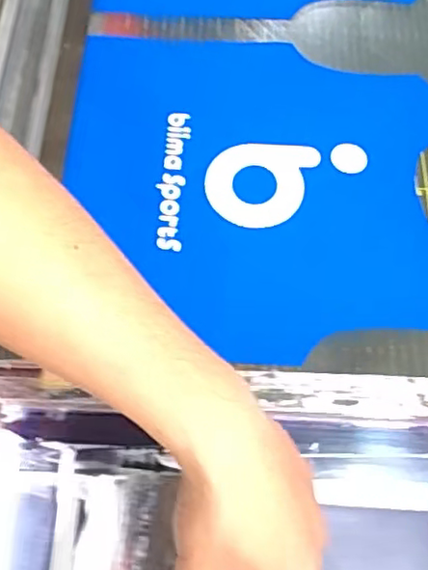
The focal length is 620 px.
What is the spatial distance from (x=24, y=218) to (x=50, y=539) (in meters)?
0.302

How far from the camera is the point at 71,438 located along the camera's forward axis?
502mm

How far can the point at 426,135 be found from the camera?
24.50 inches

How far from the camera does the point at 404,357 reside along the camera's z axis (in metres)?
0.531

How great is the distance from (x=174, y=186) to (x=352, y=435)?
275 mm

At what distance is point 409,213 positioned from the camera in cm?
59.0

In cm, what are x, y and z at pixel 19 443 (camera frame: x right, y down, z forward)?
(-15.0, 12.2, 49.9)

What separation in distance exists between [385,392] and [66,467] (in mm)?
253

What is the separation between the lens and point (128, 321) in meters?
0.287

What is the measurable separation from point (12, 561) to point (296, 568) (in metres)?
0.240

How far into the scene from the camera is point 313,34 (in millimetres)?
683

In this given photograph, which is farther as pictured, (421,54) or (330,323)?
(421,54)

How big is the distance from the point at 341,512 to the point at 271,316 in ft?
0.537

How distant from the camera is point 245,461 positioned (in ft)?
1.007

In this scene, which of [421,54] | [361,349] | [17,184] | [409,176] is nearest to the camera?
[17,184]

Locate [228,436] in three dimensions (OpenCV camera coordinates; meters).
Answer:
(0.007, 0.072, 0.304)

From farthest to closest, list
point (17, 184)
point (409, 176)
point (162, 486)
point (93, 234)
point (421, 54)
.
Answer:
1. point (421, 54)
2. point (409, 176)
3. point (162, 486)
4. point (93, 234)
5. point (17, 184)

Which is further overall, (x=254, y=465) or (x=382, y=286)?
(x=382, y=286)

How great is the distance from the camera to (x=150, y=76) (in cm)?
65.3

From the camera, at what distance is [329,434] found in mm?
503

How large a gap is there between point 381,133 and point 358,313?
0.655 feet

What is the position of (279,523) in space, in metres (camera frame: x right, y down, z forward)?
(0.032, 0.117, 0.317)

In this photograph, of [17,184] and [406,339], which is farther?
[406,339]
